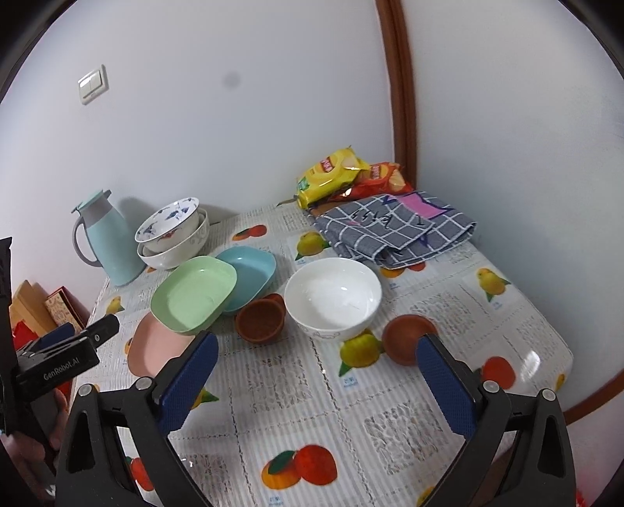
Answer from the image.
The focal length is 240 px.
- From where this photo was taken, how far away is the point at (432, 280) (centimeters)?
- About 35.6 cm.
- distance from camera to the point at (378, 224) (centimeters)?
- 43.9 cm.
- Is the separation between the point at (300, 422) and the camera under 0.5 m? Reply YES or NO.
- YES
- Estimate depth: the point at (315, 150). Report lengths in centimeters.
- 60.6 cm, roughly.
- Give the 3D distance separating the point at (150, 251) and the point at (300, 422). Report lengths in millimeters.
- Estimated: 480 mm.
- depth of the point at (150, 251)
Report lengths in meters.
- Depth: 0.459 m.
